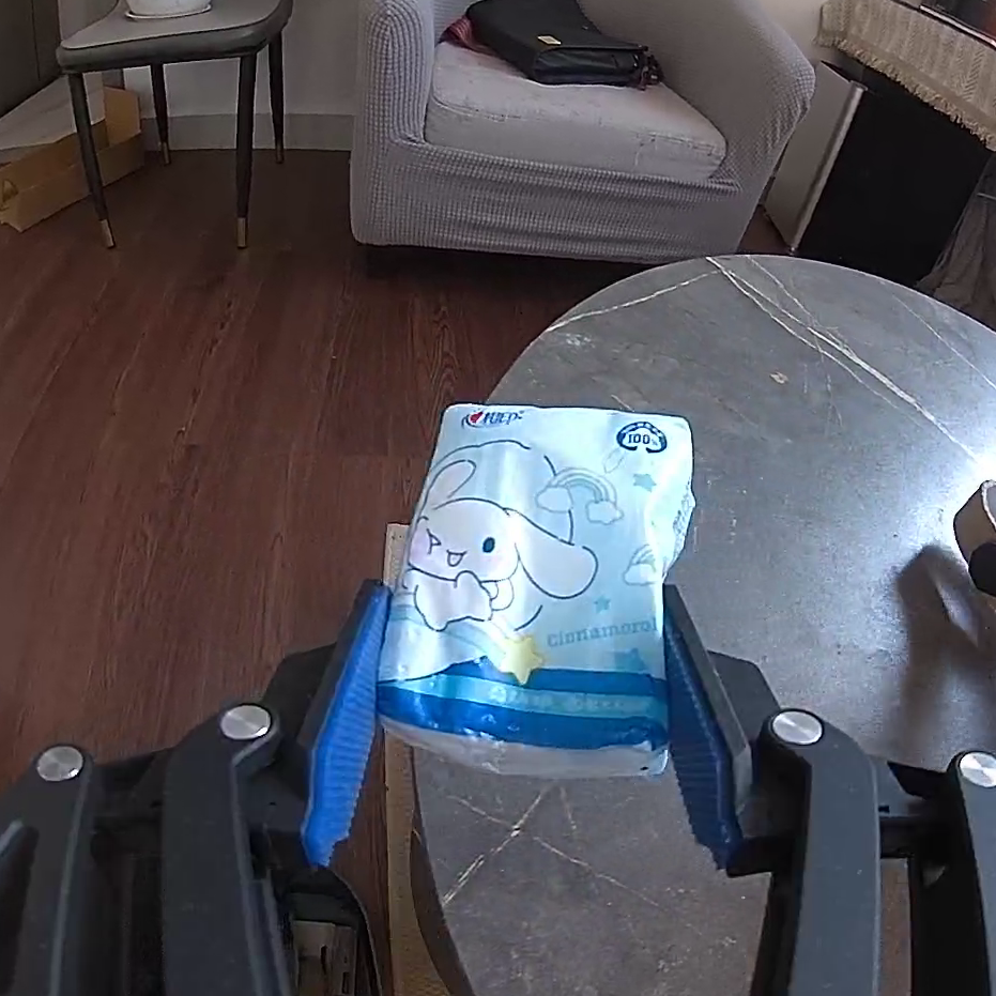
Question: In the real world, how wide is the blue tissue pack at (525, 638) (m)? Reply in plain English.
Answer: Measured across, the blue tissue pack at (525, 638) comes to 0.05 m.

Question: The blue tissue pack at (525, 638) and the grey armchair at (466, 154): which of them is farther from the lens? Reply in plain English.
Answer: Of the two, the blue tissue pack at (525, 638) and the grey armchair at (466, 154), the farther is the grey armchair.

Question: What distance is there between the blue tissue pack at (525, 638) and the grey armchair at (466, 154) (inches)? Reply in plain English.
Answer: The vector from the blue tissue pack at (525, 638) to the grey armchair at (466, 154) has a length of 36 in.

